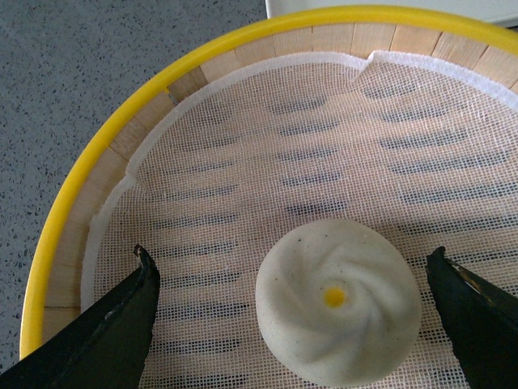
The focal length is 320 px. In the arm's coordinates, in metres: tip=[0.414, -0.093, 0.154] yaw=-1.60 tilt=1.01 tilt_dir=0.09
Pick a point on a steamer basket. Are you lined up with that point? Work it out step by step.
Steamer basket: at (482, 48)
Spot straight below the gripper: (292, 264)
Offset right in the picture ≈ 0.080 m
Offset up in the picture ≈ 0.083 m
Picture right, in the arm's axes = (cos(yaw), sin(yaw)) = (cos(-1.60), sin(-1.60)) = (-0.029, -1.000)
Picture up, in the arm's axes = (-sin(yaw), cos(yaw)) = (1.000, -0.029)
Move = offset right · picture right + offset up · picture up = 0.080 · (-0.029, -1.000) + 0.083 · (1.000, -0.029) = (0.081, -0.082) m
Target = tip + move = (0.414, -0.093) + (0.081, -0.082) = (0.495, -0.175) m
Length of the move = √(0.081² + (-0.082)²) = 0.115 m
Lined up (within 0.02 m)? 0.115 ≥ 0.02, so no
